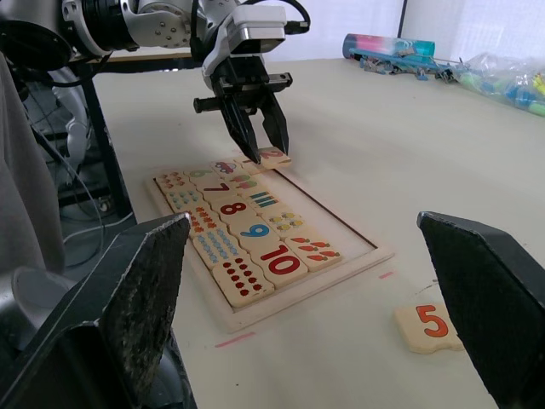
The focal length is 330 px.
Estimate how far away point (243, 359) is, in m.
0.167
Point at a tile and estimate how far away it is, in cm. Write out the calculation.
Pixel: (239, 277)
Edges: (222, 292), (261, 268)
Span in the image = √((261 − 222)² + (292 − 268)²) = 46 px
Real span ≈ 2.9 cm
Distance from the camera = focal length × real span / span in the image = 330 × 2.9 / 46 = 20.8 cm
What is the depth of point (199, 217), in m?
0.262
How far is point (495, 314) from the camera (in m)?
0.068
